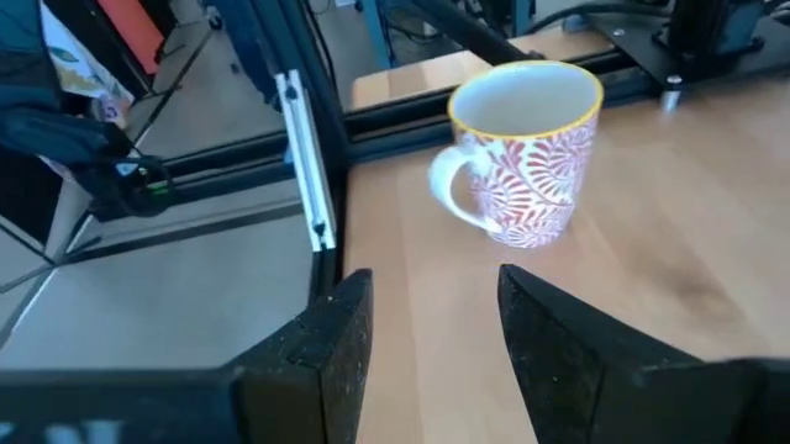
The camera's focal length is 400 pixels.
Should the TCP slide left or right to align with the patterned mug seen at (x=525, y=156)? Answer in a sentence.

The side of the gripper that the patterned mug seen at (x=525, y=156) is on is the right.

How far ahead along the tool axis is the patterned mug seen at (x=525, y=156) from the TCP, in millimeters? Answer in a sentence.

In the gripper's forward direction, the gap from the tips to the patterned mug seen at (x=525, y=156) measures 123 mm.

